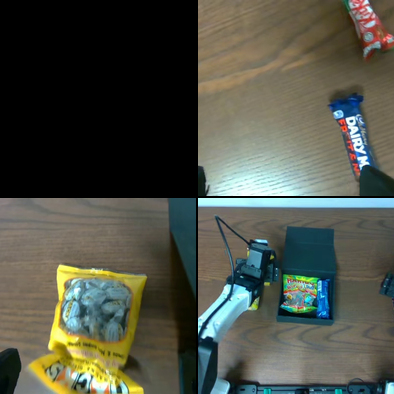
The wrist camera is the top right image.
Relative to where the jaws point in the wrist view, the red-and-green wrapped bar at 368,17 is 72 millimetres up.
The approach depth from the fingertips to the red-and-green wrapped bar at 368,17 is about 150 millimetres.
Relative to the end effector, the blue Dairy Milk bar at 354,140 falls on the right.
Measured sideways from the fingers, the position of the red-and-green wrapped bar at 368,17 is 90 millimetres right.
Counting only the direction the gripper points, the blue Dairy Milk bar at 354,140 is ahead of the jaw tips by 101 millimetres.
